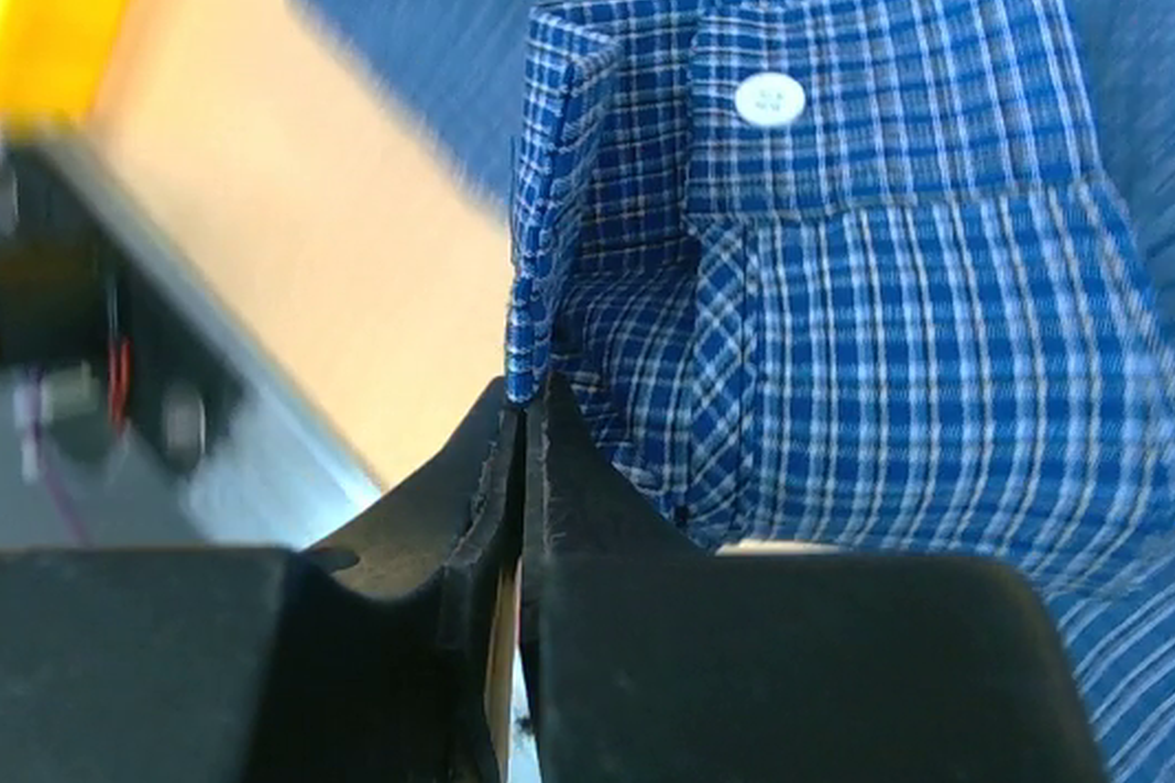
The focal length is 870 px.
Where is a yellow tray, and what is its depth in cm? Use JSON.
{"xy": [1, 5], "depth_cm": 35.6}
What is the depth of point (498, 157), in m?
0.296
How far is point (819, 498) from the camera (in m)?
0.143
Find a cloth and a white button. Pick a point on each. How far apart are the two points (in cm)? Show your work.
Cloth: at (857, 324), depth: about 14.6 cm
White button: at (769, 100), depth: about 16.0 cm
Offset in the image plane: about 4.2 cm
Depth offset = 16.0 - 14.6 = 1.4 cm
Straight-line distance = sqrt(offset in the image plane^2 + depth offset^2) = sqrt(4.2^2 + 1.4^2) = 4.4 cm
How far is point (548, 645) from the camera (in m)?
0.032
